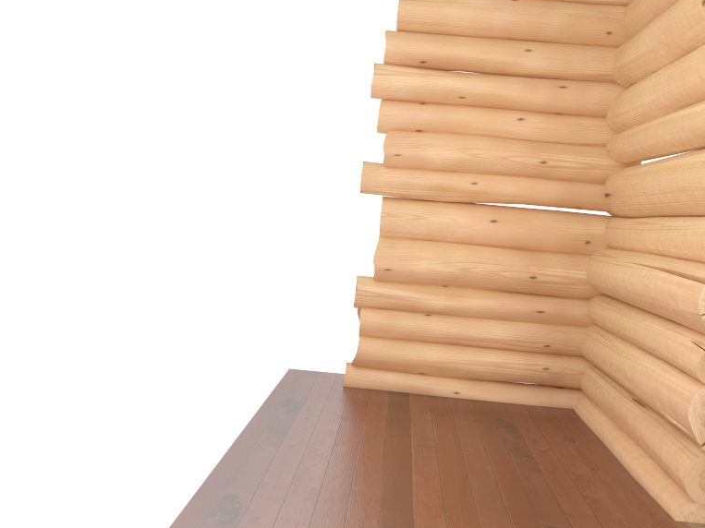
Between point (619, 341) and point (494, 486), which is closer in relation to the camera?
point (494, 486)

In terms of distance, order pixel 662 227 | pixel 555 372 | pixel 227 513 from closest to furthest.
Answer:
pixel 227 513, pixel 662 227, pixel 555 372

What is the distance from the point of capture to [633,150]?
7.24 m

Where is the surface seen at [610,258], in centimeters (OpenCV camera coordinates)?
(233, -5, 737)

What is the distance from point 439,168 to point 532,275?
1.42 m

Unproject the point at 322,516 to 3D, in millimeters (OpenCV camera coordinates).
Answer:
(-176, 1465, 4798)

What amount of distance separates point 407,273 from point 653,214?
2456 millimetres

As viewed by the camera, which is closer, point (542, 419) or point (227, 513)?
point (227, 513)

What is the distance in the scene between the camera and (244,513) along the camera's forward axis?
4747mm

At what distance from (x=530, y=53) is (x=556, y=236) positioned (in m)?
1.84

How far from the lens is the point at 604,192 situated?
26.6ft

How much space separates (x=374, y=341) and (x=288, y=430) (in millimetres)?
1992

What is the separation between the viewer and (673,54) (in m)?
6.42

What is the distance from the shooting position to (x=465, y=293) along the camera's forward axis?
8276mm

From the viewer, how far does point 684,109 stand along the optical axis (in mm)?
5977

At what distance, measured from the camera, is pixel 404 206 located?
27.3ft

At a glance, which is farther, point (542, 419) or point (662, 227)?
point (542, 419)

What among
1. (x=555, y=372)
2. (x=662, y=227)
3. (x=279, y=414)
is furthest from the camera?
(x=555, y=372)

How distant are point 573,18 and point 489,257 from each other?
247 centimetres

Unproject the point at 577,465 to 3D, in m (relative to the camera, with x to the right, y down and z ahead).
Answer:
(1.72, 1.53, 6.25)

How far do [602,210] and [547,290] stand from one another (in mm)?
991

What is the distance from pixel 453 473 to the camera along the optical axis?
5820 millimetres

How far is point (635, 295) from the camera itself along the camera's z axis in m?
6.40
